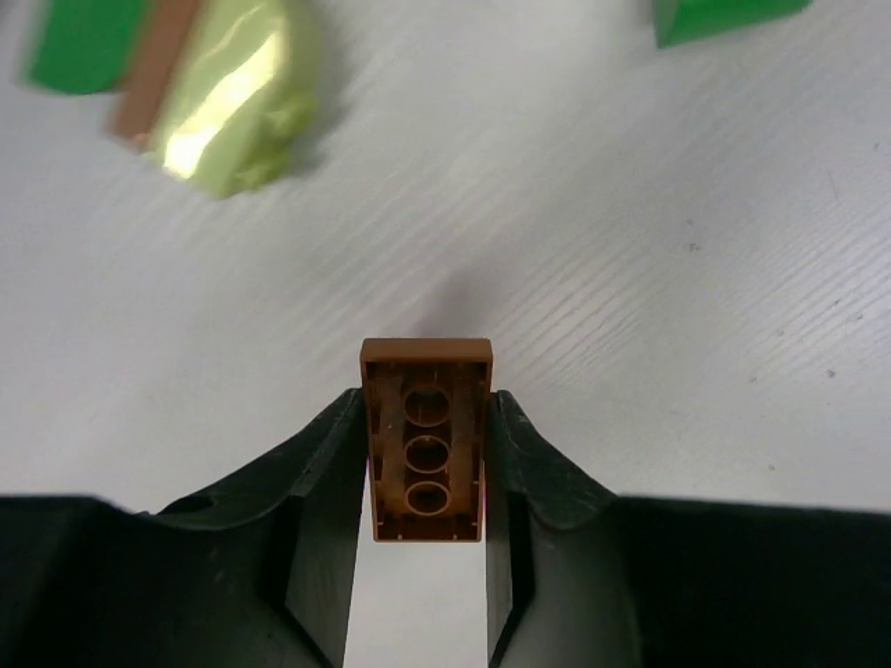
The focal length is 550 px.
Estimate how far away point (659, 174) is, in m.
0.151
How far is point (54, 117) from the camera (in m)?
0.148
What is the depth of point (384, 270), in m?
0.165
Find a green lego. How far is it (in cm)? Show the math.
Pixel: (88, 35)
Opposite edges: (40, 30), (130, 53)
Apparent size = sqrt((130 - 40)**2 + (53 - 30)**2) = 93 px
Real size ~ 1.8 cm
Distance from the camera = focal length * real size / apparent size = 550 * 1.8 / 93 = 10.6 cm
